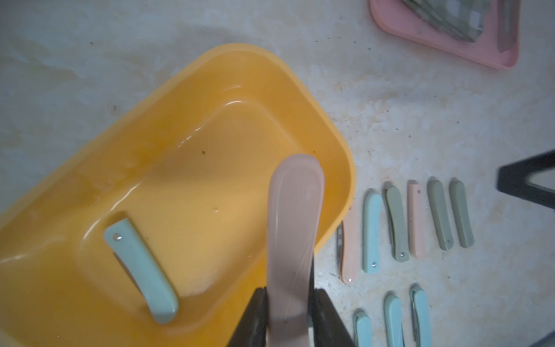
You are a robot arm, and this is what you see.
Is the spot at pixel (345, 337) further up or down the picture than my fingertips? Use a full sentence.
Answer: In the picture, the spot at pixel (345, 337) appears further down.
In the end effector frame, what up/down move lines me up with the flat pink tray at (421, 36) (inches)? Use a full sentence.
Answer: In the eye-in-hand camera, the up/down gap between the gripper's aim and the flat pink tray is 5.4 inches up.
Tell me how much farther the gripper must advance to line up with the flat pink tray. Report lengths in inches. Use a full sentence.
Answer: Moving straight along its axis, the tool tip reaches the level of the flat pink tray after 10.9 inches.
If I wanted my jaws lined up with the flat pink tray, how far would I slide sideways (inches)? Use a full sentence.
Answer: To be in line with the flat pink tray, the fingertips should slide 7.9 inches right.
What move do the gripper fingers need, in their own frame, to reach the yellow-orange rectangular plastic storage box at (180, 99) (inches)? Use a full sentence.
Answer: Using the gripper's own axes, the move from the fingertips to the yellow-orange rectangular plastic storage box is 3.2 inches left, 2.8 inches up and 4.0 inches forward.
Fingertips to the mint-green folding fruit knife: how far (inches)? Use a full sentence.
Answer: The distance from the fingertips to the mint-green folding fruit knife is 5.8 inches.
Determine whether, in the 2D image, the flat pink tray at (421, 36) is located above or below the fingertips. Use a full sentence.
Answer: The flat pink tray at (421, 36) appears above the fingertips in the 2D image.
